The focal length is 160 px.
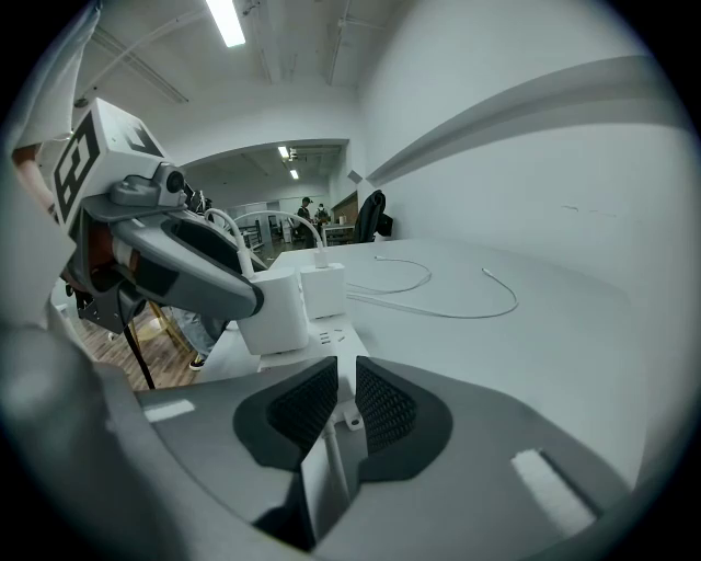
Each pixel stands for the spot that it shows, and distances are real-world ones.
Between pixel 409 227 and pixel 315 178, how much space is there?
4.454 m

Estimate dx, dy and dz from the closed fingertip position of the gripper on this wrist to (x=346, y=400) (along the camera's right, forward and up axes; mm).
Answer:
(3, 1, -40)

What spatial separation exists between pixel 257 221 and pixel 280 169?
6.023ft

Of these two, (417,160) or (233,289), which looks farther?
(417,160)

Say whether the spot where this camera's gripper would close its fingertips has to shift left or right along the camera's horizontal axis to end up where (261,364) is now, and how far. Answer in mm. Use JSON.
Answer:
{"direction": "left", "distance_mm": 66}

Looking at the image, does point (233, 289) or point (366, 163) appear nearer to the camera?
point (233, 289)

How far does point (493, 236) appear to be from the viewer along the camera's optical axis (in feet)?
2.445

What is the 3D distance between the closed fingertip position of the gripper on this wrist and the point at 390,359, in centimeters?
7.3

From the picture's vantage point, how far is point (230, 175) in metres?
4.075

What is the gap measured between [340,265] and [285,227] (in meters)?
5.460

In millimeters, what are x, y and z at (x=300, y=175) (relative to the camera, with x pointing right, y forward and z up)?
(-1615, 4634, 3242)

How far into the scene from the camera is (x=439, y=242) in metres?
0.846

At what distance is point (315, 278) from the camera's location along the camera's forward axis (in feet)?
0.526

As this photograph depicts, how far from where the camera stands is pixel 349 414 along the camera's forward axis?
0.300 feet

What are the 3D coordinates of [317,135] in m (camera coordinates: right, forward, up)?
(-0.526, 2.035, 2.186)

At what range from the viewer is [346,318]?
0.178m

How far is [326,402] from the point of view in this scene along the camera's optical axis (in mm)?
93

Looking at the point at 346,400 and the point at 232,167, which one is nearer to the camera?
the point at 346,400

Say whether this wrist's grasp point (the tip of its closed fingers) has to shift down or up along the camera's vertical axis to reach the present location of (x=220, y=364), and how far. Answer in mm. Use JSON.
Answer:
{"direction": "down", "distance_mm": 41}

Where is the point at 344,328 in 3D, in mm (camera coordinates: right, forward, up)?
(-7, 162, -51)

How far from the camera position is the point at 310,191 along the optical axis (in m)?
4.874

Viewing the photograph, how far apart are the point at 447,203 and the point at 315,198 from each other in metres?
4.809

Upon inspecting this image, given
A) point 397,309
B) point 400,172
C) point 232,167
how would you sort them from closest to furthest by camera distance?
1. point 397,309
2. point 400,172
3. point 232,167

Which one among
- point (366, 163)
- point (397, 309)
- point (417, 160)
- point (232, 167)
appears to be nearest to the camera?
point (397, 309)

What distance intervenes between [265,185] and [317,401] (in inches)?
236.01

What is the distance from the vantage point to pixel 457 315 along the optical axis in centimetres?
21.2

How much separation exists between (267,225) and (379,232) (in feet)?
14.022
